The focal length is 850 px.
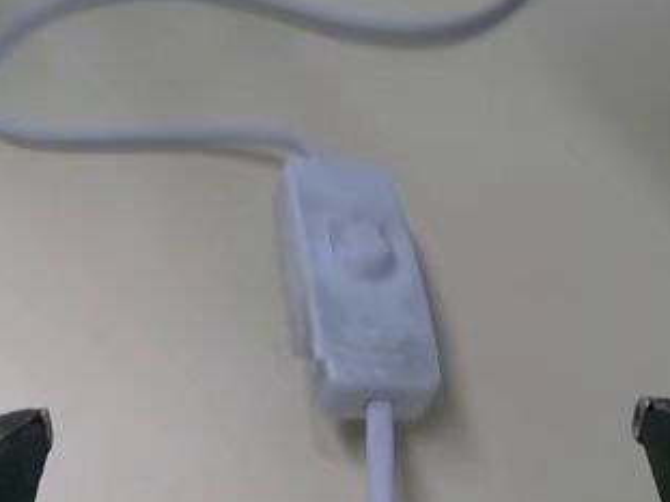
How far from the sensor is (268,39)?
0.252 m

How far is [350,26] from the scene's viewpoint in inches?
10.08

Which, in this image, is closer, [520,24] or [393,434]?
[393,434]

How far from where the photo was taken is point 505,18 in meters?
0.257

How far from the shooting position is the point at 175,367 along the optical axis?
0.185 m

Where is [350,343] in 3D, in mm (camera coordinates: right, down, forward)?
(3, 19, 169)

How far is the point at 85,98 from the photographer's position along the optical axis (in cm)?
23.9

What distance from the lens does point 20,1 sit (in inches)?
10.45

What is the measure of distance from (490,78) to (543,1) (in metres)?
0.037

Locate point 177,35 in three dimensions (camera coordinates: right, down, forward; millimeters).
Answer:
(-46, -62, 254)

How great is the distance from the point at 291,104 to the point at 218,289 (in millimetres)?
63

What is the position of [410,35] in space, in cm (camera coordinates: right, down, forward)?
(2.1, -6.0, 25.3)

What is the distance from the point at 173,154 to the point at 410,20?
0.082 m

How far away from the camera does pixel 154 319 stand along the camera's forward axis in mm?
193

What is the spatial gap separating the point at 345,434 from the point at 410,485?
17mm

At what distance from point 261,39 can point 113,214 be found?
73 millimetres

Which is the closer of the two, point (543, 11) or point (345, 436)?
point (345, 436)

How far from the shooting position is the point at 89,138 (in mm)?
229

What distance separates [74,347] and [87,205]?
43 millimetres

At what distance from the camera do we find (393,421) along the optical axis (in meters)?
0.170
